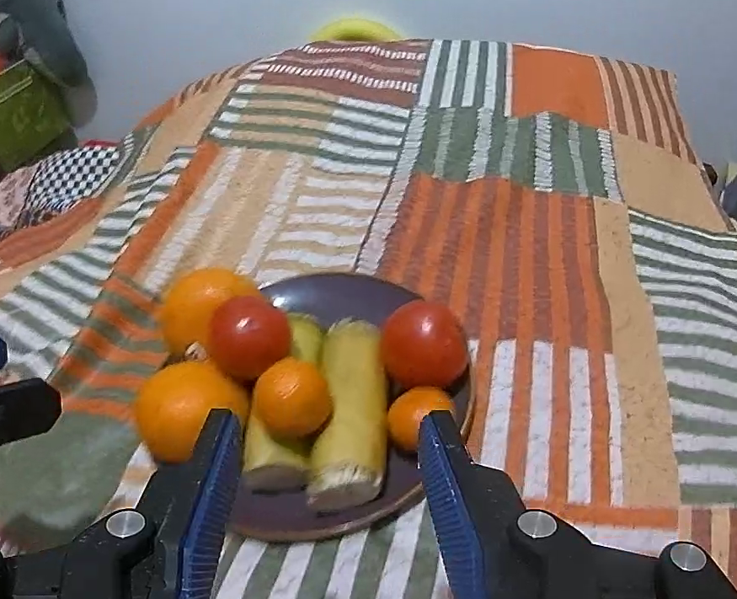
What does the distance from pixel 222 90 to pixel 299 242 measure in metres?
0.253

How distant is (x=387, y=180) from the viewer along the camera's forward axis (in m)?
0.468

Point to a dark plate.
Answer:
(280, 510)

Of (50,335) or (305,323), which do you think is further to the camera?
(50,335)

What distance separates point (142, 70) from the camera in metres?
1.371

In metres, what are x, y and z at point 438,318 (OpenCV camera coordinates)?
(0.037, 0.010, 0.273)

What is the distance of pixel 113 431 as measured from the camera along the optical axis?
11.53 inches

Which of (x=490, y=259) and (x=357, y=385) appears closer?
(x=357, y=385)

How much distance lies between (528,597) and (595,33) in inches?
54.17

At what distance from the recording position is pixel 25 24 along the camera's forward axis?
113.9cm

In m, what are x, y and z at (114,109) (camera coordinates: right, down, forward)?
(-0.815, -0.623, 1.474)

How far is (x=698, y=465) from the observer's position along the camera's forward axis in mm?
239

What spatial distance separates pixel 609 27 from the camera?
3.549 feet

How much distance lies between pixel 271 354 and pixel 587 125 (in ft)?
1.423

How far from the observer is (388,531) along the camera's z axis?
235mm

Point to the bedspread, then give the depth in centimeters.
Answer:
[552,247], 40.0 centimeters

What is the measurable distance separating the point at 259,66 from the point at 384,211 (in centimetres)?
28.3

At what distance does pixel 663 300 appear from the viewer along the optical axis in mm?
342

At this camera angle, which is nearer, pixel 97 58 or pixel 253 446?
pixel 253 446
